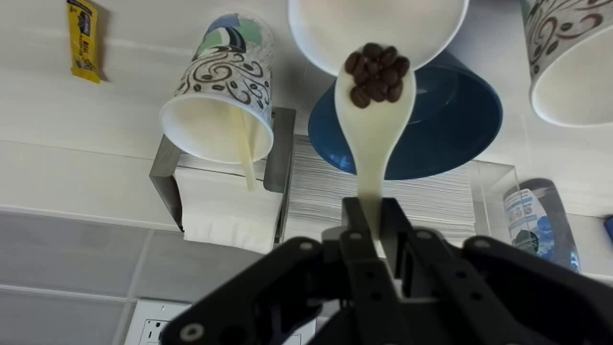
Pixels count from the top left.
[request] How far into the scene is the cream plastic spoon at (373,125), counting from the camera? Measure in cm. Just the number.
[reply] 17.0
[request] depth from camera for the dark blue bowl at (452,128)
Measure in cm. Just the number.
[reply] 37.2
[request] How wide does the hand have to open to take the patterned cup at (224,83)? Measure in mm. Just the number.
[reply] 71
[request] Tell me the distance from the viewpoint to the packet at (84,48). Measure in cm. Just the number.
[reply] 34.5
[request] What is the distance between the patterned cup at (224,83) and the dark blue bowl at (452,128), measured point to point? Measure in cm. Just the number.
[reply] 24.6
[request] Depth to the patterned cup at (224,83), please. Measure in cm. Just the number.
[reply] 24.8
